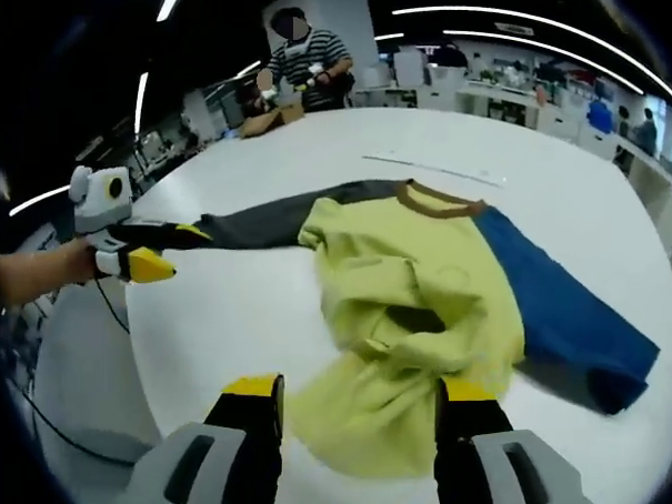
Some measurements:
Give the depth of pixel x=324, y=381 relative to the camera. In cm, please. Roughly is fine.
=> I'd estimate 16 cm.
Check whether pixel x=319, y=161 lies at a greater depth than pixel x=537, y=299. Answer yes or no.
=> yes
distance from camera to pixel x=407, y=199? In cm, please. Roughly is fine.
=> Maybe 32 cm.
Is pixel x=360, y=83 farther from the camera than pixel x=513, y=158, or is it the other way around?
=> Probably pixel x=360, y=83.
